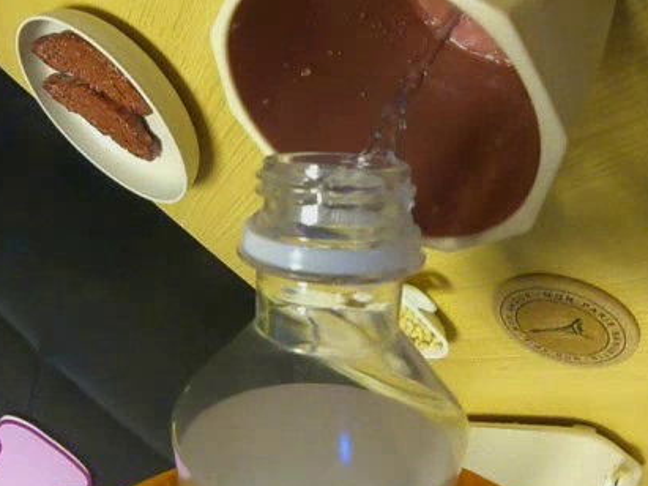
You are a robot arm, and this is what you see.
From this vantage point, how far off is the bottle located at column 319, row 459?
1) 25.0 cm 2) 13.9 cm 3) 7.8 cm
3
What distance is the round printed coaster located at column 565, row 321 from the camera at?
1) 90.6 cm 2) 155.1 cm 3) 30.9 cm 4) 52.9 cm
3
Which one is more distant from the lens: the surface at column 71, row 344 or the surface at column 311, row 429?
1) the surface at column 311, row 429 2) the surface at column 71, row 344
2
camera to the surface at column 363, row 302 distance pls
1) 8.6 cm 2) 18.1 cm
1
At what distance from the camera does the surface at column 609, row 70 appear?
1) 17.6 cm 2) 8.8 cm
1
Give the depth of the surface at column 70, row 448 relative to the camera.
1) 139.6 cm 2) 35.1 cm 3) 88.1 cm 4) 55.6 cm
4
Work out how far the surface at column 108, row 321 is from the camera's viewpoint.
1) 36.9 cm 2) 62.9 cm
2
